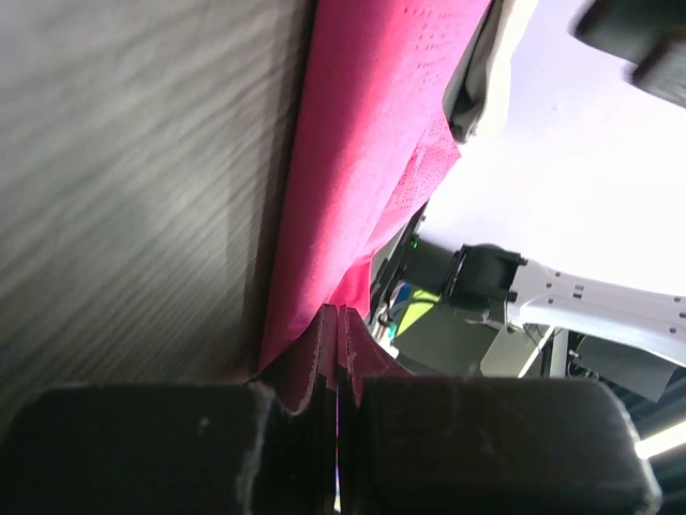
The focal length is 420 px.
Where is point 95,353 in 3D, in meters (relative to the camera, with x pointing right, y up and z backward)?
(-0.031, -0.012, -0.052)

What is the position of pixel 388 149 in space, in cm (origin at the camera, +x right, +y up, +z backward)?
(1.1, 2.7, -10.3)

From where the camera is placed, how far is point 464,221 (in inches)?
32.17

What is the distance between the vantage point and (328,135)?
3.05 inches

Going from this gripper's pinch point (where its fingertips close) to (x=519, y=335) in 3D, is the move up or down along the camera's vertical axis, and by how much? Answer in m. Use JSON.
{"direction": "down", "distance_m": 0.188}

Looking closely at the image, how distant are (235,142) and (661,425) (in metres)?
2.303

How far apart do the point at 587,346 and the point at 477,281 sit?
0.705m

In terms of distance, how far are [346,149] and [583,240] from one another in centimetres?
79.2

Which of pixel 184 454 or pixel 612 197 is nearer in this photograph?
pixel 184 454

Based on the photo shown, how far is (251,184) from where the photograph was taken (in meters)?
0.074

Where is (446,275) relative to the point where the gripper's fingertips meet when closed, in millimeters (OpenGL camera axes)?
(129, -1, -366)

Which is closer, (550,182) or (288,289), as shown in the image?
(288,289)

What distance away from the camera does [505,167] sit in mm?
700

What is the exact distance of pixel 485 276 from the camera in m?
0.491

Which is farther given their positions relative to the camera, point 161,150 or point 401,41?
point 401,41

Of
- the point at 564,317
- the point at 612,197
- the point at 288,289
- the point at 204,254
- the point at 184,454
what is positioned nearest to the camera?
the point at 184,454

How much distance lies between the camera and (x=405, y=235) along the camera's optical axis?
1.694ft

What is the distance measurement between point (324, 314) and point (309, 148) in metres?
0.060

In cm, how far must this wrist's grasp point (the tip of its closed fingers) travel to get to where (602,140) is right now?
62.3

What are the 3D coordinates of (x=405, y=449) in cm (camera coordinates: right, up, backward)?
(0.4, -1.4, -3.0)

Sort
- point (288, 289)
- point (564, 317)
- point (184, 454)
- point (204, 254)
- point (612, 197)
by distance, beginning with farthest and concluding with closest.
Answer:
1. point (612, 197)
2. point (564, 317)
3. point (288, 289)
4. point (204, 254)
5. point (184, 454)

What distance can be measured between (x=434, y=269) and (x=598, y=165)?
13.33 inches

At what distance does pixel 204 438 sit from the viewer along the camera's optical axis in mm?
31

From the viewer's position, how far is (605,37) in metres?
0.126

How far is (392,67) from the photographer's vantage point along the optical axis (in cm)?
7.3

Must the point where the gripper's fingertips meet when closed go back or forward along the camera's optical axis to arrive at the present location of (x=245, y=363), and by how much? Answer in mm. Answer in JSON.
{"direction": "back", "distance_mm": 32}
